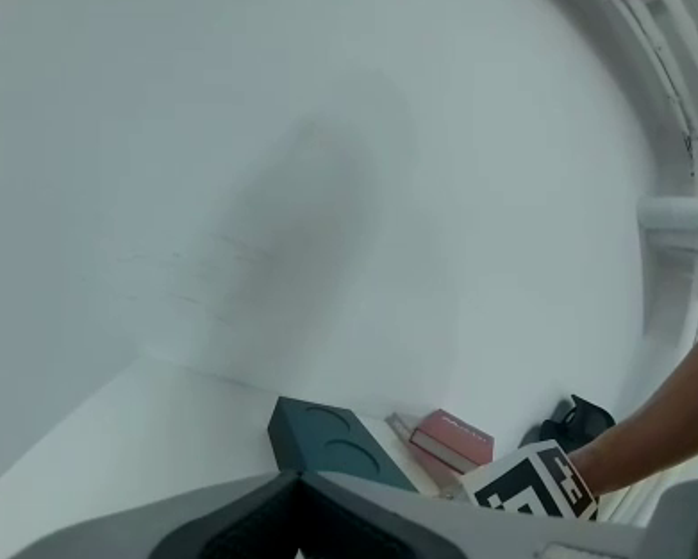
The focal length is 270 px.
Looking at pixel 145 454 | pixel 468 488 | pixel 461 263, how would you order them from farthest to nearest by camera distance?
pixel 461 263
pixel 145 454
pixel 468 488

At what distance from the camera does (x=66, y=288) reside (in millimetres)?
396

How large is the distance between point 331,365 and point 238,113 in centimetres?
59.0

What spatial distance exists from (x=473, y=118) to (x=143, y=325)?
38.01 inches

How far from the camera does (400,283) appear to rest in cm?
64.6

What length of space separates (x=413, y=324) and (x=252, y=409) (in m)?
0.43

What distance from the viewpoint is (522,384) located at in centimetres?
82.6

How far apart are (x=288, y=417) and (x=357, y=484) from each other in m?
0.32

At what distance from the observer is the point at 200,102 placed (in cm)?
48.8

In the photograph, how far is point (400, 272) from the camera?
0.64 meters

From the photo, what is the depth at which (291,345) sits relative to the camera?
571 mm

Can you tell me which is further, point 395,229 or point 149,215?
point 395,229

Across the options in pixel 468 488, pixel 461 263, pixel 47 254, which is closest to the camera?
pixel 468 488

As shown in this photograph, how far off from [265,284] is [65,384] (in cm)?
56.1

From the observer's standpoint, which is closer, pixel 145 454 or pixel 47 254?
pixel 145 454

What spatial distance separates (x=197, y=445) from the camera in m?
0.29

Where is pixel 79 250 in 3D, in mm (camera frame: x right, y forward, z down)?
(-556, 408, -96)

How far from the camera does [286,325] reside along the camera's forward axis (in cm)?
56.5

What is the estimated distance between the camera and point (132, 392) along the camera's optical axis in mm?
328

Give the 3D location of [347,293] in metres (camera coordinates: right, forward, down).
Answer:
(-0.003, 0.605, 0.031)

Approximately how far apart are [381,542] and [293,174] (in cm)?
59.6

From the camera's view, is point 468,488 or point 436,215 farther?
point 436,215

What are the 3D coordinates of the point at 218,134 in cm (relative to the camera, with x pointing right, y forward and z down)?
(-25.1, 50.4, -31.2)
